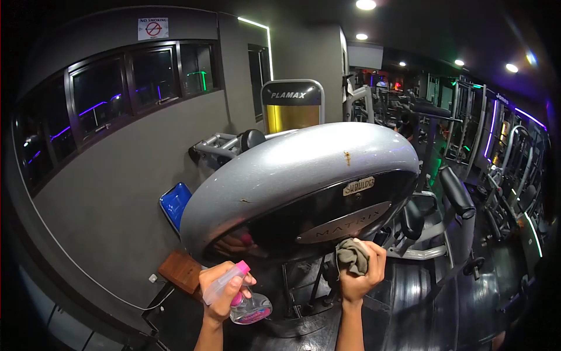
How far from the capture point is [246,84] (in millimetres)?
1970

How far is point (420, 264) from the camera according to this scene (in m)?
1.27

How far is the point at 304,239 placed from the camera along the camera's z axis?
0.25 m

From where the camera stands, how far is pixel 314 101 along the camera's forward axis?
149.1cm

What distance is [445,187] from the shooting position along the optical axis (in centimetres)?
108.1

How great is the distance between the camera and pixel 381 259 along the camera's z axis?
257 mm

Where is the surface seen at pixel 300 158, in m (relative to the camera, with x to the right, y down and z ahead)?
(0.022, -0.024, 0.195)

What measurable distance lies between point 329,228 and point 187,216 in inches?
8.70

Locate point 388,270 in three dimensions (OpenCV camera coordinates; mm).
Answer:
(1035, 868, 1333)

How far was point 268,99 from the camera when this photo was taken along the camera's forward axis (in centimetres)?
164.8

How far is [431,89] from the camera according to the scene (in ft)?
13.63

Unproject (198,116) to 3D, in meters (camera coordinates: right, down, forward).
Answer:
(-0.761, -0.593, 1.474)

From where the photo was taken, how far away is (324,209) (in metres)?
0.40
